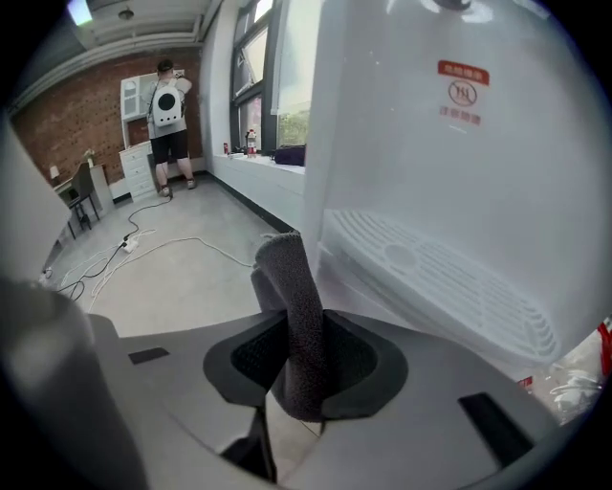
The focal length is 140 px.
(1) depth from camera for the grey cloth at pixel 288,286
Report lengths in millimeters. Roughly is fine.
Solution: Roughly 97 mm.
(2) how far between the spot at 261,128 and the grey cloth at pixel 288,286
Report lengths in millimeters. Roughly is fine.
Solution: Roughly 1435 mm.
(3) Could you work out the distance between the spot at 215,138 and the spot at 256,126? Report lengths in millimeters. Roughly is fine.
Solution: They're about 643 mm apart.
